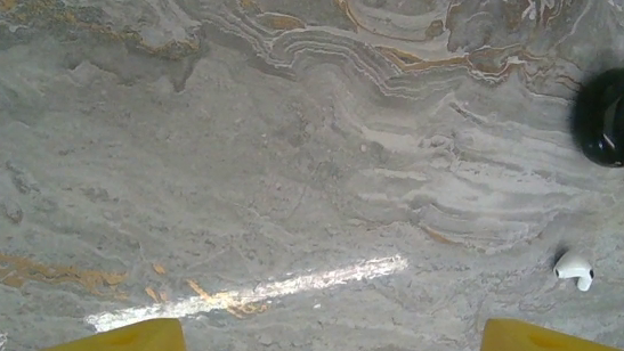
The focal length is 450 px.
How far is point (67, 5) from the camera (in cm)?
13.1
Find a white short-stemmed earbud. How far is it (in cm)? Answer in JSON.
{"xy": [573, 266], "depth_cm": 23.1}
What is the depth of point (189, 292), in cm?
16.2
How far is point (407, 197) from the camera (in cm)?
19.2
